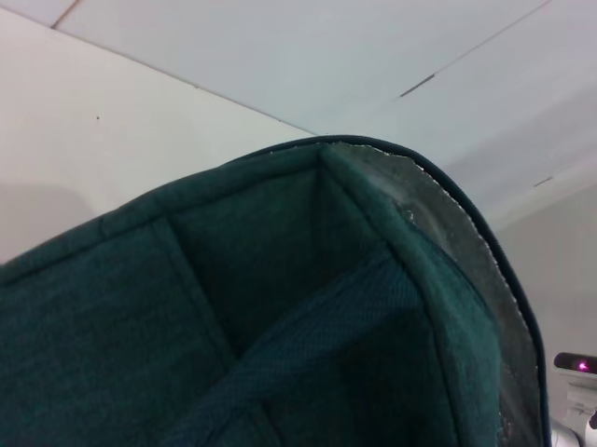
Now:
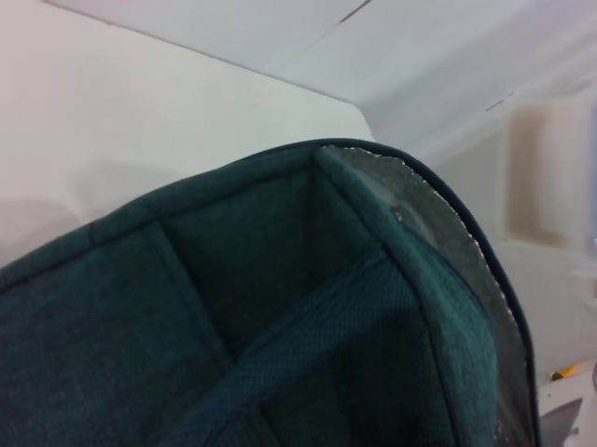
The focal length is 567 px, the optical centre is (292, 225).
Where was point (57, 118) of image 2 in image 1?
[151, 175]
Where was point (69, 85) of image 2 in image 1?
[163, 147]
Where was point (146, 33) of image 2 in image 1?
[227, 104]
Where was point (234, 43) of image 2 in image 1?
[302, 116]
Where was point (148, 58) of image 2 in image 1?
[228, 126]
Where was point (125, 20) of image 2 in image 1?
[211, 92]
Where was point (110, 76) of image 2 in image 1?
[196, 141]
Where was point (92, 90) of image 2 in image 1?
[181, 153]
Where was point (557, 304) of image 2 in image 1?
out of view
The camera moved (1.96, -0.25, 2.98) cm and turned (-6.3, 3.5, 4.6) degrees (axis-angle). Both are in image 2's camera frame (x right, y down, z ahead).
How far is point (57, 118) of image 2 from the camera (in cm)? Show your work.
Match in image 1: (151, 175)
Lens distortion: small
With the camera's turn undone = (151, 175) rotated by (6.3, -3.5, -4.6) degrees = (105, 123)
Shift in x = 105 - 57 = 48 px
Pixels from centre = 105 - 292 = -187 px
Depth = (focal length * move right - pixels from centre * move ahead) / shift = (567 * 1.96 - (-187) * 2.98) / 48 = (1111.32 - (-557.26)) / 48 = 1668.58 / 48 = 34.8 cm
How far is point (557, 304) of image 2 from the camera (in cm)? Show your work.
Match in image 1: out of view, so can't triangulate
Depth by eye ~ 141.0 cm
